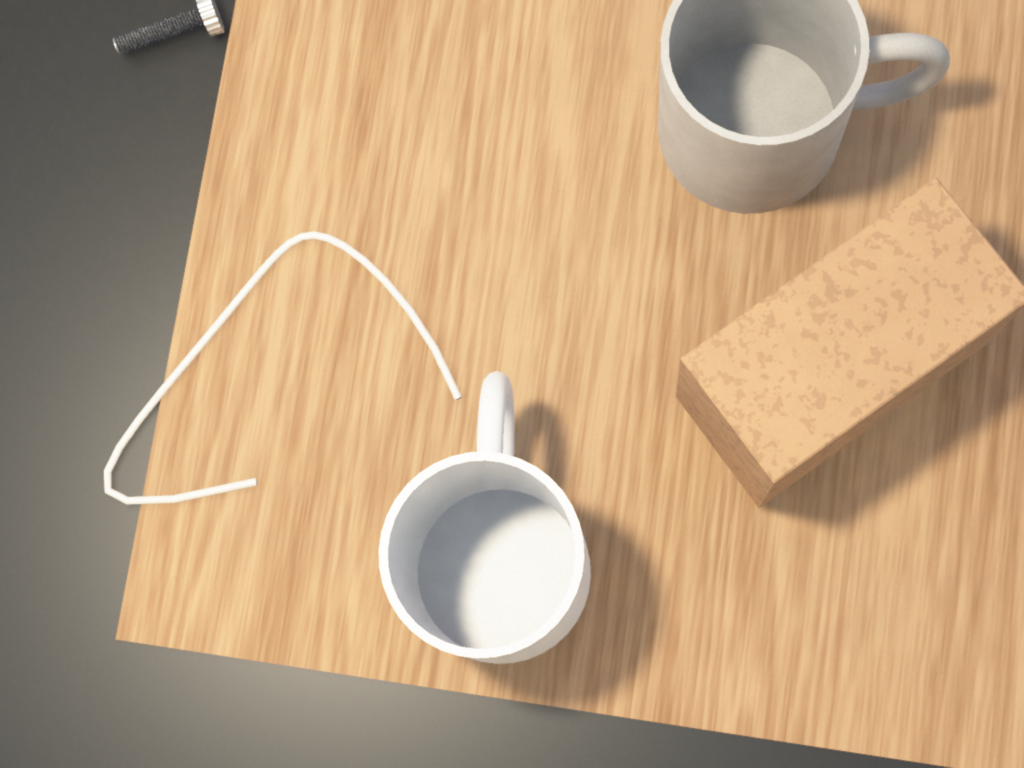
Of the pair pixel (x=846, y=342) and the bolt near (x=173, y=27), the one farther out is the bolt near (x=173, y=27).
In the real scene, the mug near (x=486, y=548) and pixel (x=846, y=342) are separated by 0.17 m, point to point.
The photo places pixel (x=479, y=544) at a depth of 0.69 m.
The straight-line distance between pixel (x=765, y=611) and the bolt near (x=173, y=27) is 0.35 m.
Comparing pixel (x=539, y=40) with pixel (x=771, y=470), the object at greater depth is pixel (x=539, y=40).
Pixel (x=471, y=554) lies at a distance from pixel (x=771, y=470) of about 0.14 m.
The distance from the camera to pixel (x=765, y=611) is 0.68 m.
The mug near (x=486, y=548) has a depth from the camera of 0.69 m.
